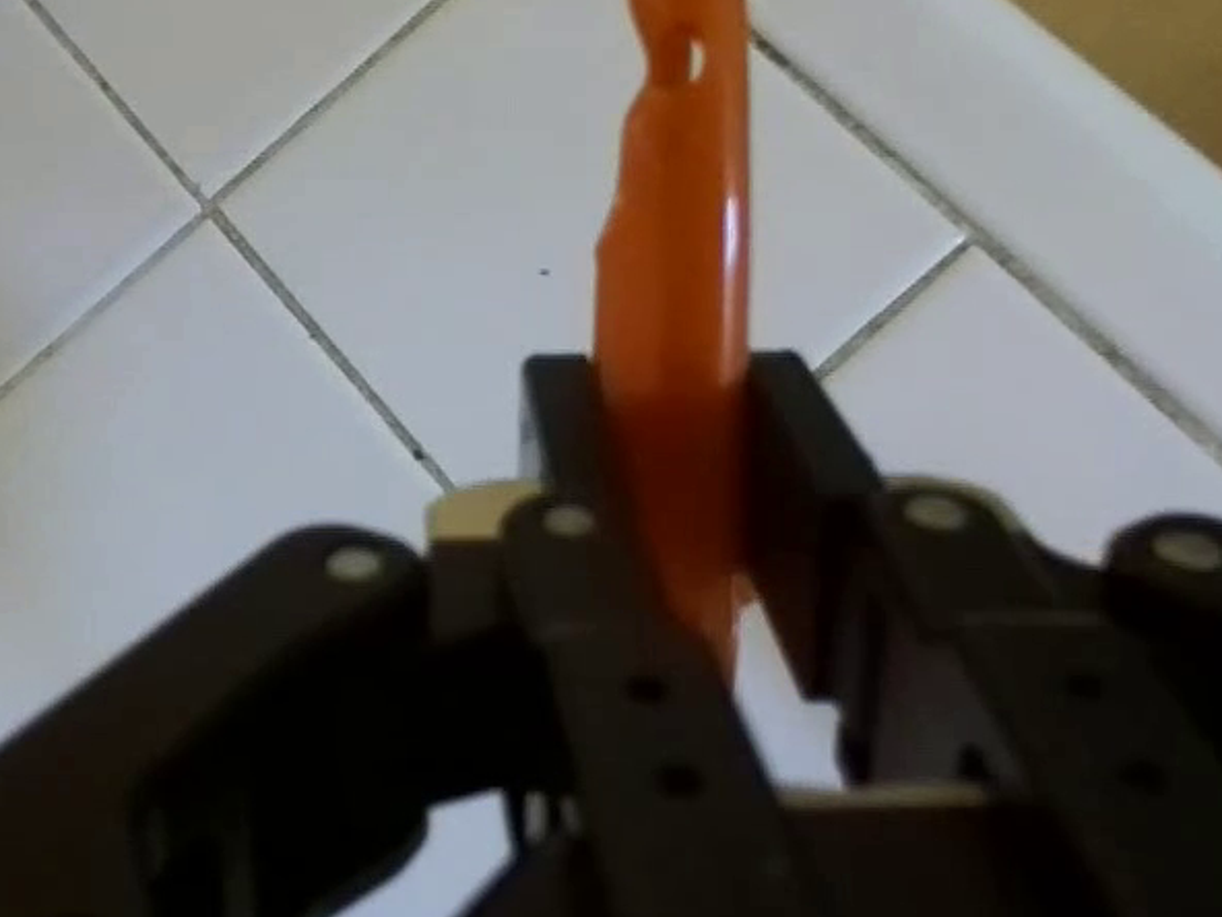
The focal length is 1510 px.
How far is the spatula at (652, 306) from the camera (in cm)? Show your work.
True span ≈ 1.6 cm
Edge pixels: (595, 306), (748, 307)
Apparent span = sqrt((748 - 595)^2 + (307 - 306)^2) = 153 px
Depth = focal length * true span / apparent span = 1510 * 1.6 / 153 = 15.8 cm
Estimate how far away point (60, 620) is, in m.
0.305
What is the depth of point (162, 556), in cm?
30.4
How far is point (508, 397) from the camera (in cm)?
29.5
